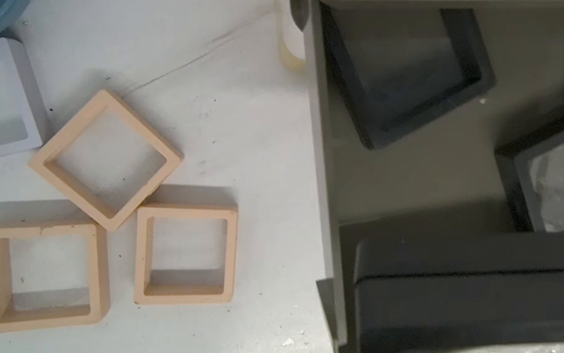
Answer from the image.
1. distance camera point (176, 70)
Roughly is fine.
About 0.34 m.
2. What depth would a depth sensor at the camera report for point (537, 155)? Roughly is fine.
I'd estimate 0.17 m.
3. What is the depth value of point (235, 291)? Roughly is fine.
Roughly 0.36 m.
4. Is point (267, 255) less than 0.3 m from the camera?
No
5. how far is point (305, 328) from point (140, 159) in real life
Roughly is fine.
About 0.19 m.
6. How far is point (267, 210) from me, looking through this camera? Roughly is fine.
Its depth is about 0.36 m.
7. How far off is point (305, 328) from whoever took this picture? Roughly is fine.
Looks like 0.37 m.
